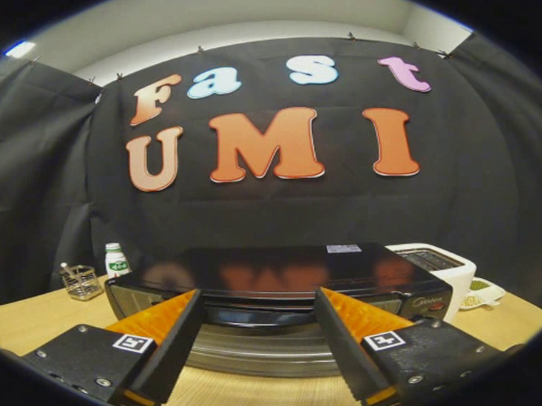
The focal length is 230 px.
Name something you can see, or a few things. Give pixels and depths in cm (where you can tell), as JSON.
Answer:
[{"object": "small white bottle", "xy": [116, 260], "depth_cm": 47.9}, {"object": "pale wooden table", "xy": [25, 322]}, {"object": "white toaster", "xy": [439, 265]}]

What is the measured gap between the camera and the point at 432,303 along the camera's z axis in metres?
0.15

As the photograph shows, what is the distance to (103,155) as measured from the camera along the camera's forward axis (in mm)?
895

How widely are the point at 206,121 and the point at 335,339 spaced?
879mm

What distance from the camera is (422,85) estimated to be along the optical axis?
670 millimetres

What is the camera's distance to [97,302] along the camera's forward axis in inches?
17.63

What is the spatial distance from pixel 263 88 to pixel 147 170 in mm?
597

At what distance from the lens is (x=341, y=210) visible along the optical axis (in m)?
0.73

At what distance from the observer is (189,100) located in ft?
2.71

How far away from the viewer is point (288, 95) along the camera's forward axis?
75.6cm

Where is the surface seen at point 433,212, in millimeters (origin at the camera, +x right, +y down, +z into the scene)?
(566, 28, 674)

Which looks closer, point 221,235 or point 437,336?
point 437,336

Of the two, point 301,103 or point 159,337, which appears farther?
point 301,103

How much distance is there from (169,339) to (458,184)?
94.3 cm

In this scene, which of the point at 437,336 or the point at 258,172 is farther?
the point at 258,172

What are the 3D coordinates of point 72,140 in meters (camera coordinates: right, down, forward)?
(-0.989, -0.386, 0.818)

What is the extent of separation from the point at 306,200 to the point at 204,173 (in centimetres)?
37.7

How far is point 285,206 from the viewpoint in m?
0.77
